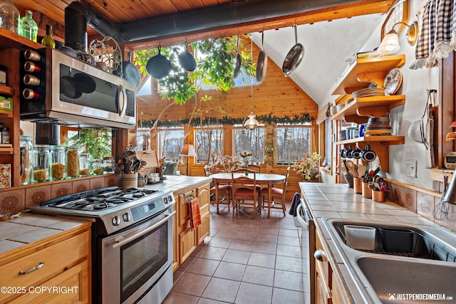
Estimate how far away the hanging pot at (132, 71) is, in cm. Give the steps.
Opposite edges: (128, 51), (137, 86)
Actual size ≈ 37.3 cm
Size in the image = √((137 − 128)² + (86 − 51)²) = 36 px
Focal length ≈ 210 px
Distance = focal length × actual size / size in the image = 210 × 37.3 / 36 = 217.6 cm
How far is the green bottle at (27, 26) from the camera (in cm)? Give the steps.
Opposite edges: (29, 10), (27, 38)
Actual size ≈ 18.5 cm
Size in the image = √((29 − 27)² + (38 − 10)²) = 28 px
Distance = focal length × actual size / size in the image = 210 × 18.5 / 28 = 138.8 cm
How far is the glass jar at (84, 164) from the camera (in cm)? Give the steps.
Opposite edges: (84, 153), (84, 175)
Actual size ≈ 19.4 cm
Size in the image = 175 − 153 = 22 px
Distance = focal length × actual size / size in the image = 210 × 19.4 / 22 = 185.2 cm
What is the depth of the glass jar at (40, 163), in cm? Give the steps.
Opposite edges: (42, 145), (41, 181)
Actual size ≈ 25.9 cm
Size in the image = √((42 − 41)² + (181 − 145)²) = 36 px
Distance = focal length × actual size / size in the image = 210 × 25.9 / 36 = 151.1 cm
